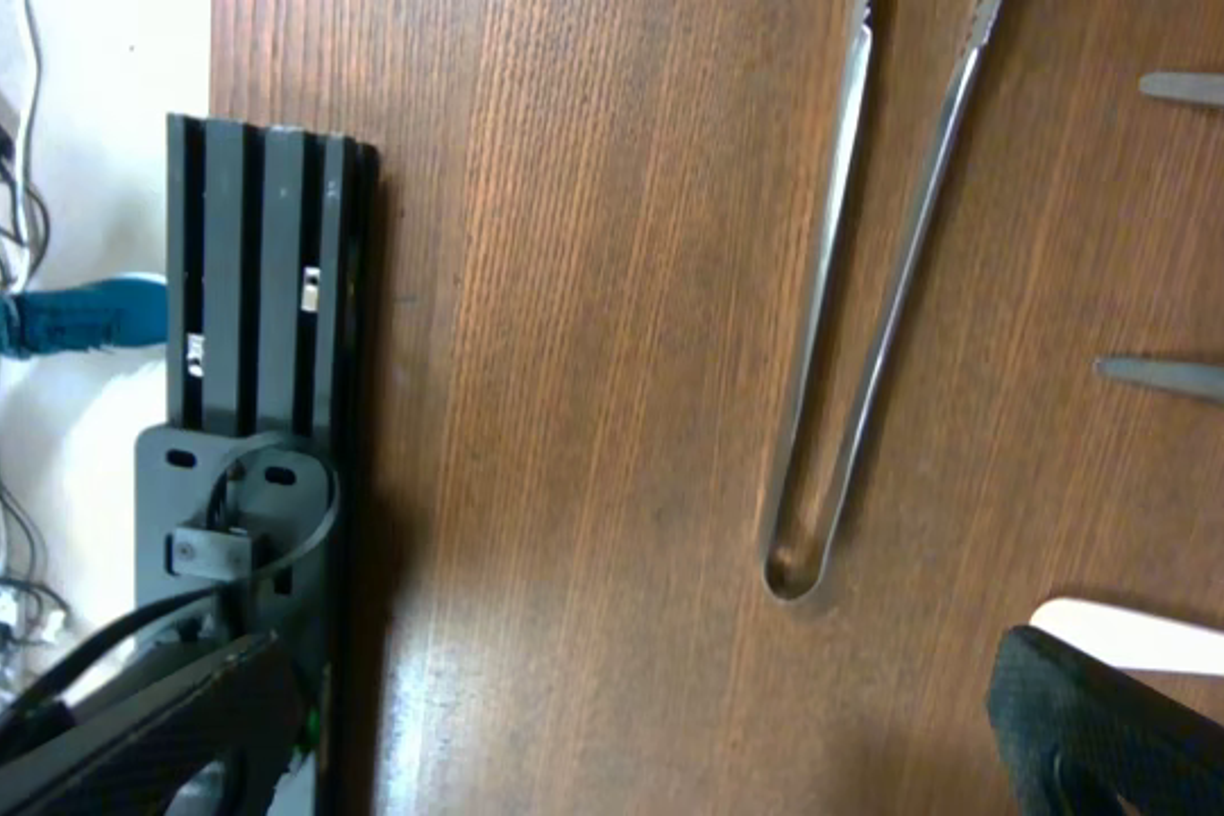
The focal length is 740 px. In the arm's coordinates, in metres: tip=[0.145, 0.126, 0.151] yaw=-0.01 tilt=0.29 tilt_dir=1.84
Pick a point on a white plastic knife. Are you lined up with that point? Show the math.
White plastic knife: at (1191, 647)
Spot straight below the gripper: (684, 422)
Gap right in the image ≈ 0.179 m
Gap up in the image ≈ -0.075 m
Image right, in the arm's axes = (cos(yaw), sin(yaw)) = (cos(-0.01), sin(-0.01)) = (1.000, -0.010)
Image up, in the arm's axes = (-sin(yaw), cos(yaw)) = (0.010, 1.000)
Move = gap right × image right + gap up × image up = 0.179 × (1.000, -0.010) + (-0.075) × (0.010, 1.000) = (0.178, -0.077) m
New position = tip + move = (0.145, 0.126) + (0.178, -0.077) = (0.323, 0.049) m
Distance to move = √(0.178² + (-0.077)²) = 0.194 m
Lined up (within 0.02 m)? 0.194 ≥ 0.02, so no
